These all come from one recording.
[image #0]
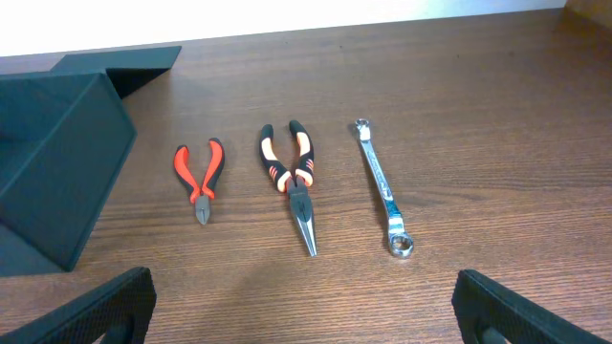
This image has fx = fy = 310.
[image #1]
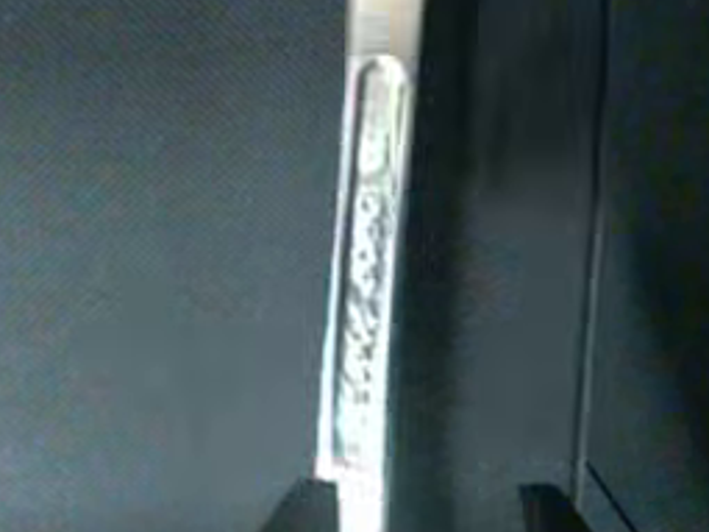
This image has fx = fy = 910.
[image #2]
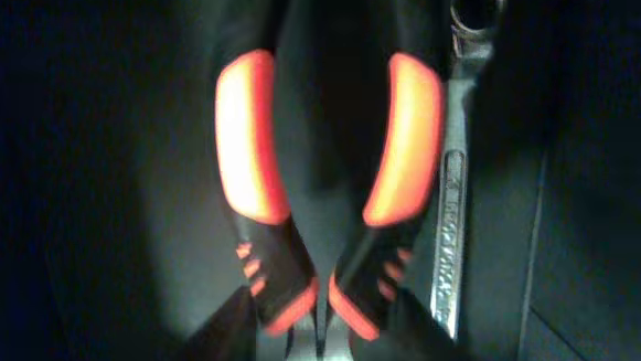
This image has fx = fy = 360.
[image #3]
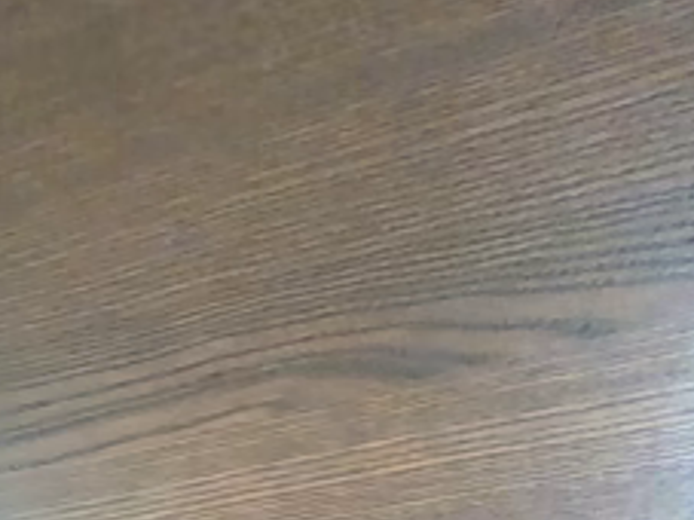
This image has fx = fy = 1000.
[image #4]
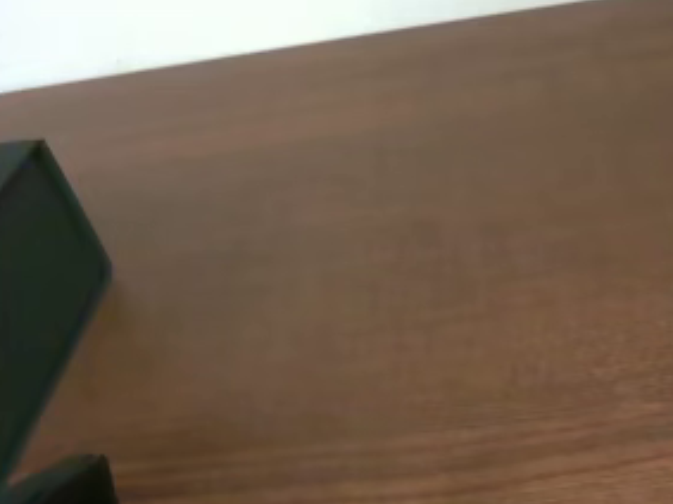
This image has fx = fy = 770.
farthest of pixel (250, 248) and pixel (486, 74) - pixel (486, 74)
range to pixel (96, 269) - 42.1 centimetres
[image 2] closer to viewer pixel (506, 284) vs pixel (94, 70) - pixel (94, 70)
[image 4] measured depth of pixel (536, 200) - 39.4 centimetres
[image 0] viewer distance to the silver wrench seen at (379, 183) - 29.0 centimetres
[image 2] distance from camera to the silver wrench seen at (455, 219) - 12.0 centimetres
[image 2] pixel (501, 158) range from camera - 11.8 centimetres
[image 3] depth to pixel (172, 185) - 30.1 centimetres
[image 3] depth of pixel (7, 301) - 31.7 centimetres
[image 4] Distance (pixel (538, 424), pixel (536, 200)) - 14.3 centimetres
